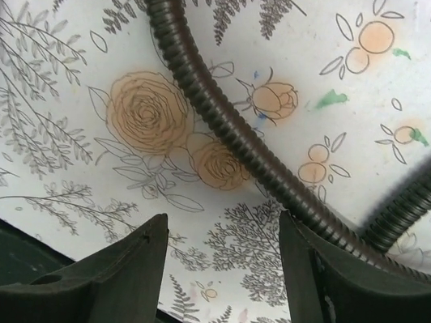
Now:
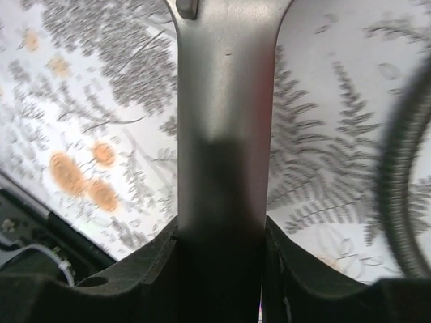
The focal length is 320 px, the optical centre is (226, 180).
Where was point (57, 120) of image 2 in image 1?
out of view
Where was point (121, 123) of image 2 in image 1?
out of view
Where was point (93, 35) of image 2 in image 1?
out of view
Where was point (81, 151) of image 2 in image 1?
out of view
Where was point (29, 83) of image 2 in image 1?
out of view
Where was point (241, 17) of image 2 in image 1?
out of view
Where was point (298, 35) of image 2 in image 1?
out of view
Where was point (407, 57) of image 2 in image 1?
out of view
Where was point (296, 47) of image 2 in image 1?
out of view
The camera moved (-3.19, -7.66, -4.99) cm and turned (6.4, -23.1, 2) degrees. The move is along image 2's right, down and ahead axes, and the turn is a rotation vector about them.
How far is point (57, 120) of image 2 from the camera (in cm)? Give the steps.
Match in image 1: out of view, so can't triangulate
Estimated depth ≈ 24.6 cm
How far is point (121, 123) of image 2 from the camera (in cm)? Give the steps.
Match in image 1: out of view, so can't triangulate
Estimated depth ≈ 21.7 cm
